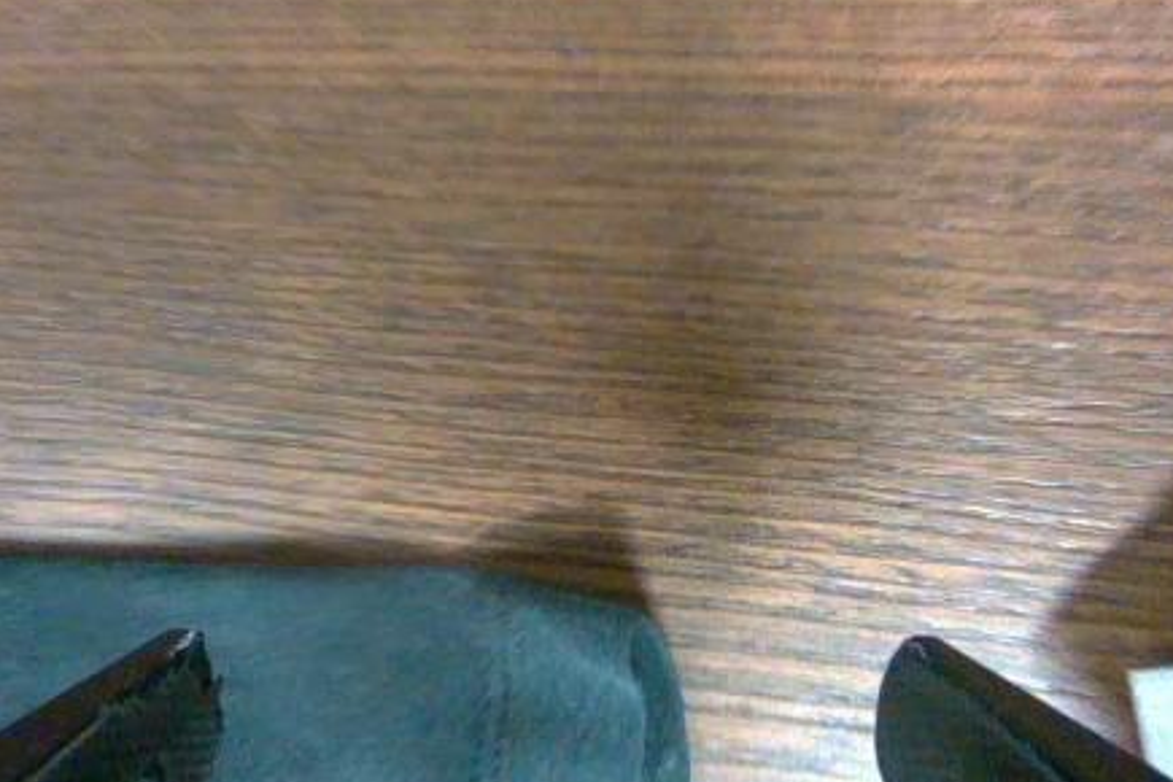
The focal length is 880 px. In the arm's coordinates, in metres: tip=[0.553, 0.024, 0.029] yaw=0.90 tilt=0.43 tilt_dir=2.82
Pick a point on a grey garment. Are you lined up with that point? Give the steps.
Grey garment: at (451, 699)
Spot straight below the gripper: (583, 591)
Error right in the picture: about -0.020 m
Error up in the picture: about -0.017 m
Picture right, in the arm's axes = (cos(yaw), sin(yaw)) = (cos(0.90), sin(0.90)) = (0.622, 0.783)
Picture up, in the arm's axes = (-sin(yaw), cos(yaw)) = (-0.783, 0.622)
Move = error right * picture right + error up * picture up = -0.020 * (0.622, 0.783) + (-0.017) * (-0.783, 0.622) = (0.001, -0.026) m
Target = tip + move = (0.553, 0.024) + (0.001, -0.026) = (0.554, -0.002) m
Distance to move = sqrt(0.001^2 + (-0.026)^2) = 0.026 m
Lined up (within 0.02 m)? 0.026 >= 0.02, so no
